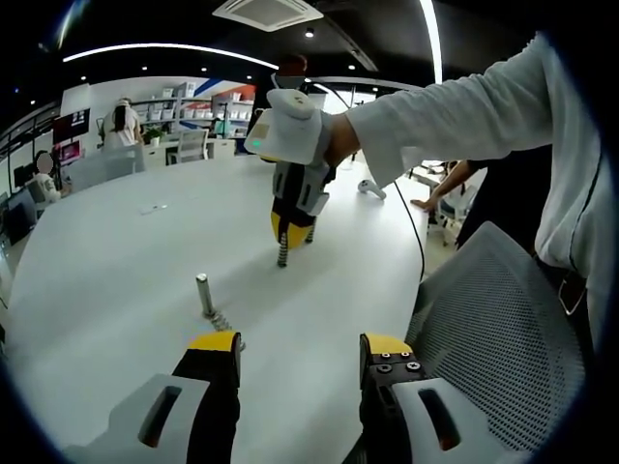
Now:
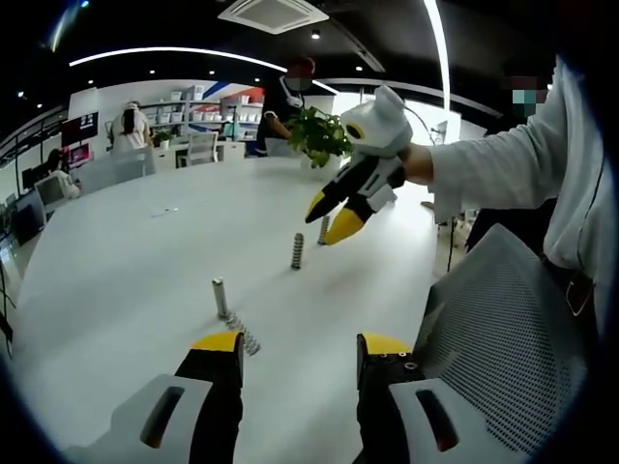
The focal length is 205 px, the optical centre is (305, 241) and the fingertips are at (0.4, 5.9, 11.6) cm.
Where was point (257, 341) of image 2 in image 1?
[242, 339]
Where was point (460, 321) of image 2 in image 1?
[450, 319]
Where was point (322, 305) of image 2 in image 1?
[311, 304]
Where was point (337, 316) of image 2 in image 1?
[325, 314]
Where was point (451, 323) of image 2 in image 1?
[440, 321]
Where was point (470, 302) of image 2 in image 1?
[460, 300]
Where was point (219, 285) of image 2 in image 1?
[203, 283]
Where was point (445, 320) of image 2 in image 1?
[434, 318]
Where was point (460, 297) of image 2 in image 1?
[450, 295]
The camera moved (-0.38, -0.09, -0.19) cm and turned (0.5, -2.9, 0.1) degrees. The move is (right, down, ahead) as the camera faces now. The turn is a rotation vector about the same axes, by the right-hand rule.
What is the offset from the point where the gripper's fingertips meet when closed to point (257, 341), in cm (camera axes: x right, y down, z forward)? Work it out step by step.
In image 1: (242, 339)
Lens distortion: too large to triangulate
Depth by eye ≈ 19.7 cm
Right of the camera ≈ -5.2 cm
Down from the camera ≈ 10.8 cm
Offset = (right, down, depth) − fingertips = (-5.2, 10.8, 19.7) − (0.4, 5.9, 11.6) = (-5.6, 4.9, 8.1) cm
Between the fingers? no
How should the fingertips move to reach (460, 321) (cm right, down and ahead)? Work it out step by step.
In image 1: (450, 319)
Lens distortion: too large to triangulate
Depth by eye ≈ 19.8 cm
Right of the camera ≈ 20.5 cm
Down from the camera ≈ 10.6 cm
Offset = (right, down, depth) − fingertips = (20.5, 10.6, 19.8) − (0.4, 5.9, 11.6) = (20.1, 4.7, 8.2) cm
Between the fingers? no
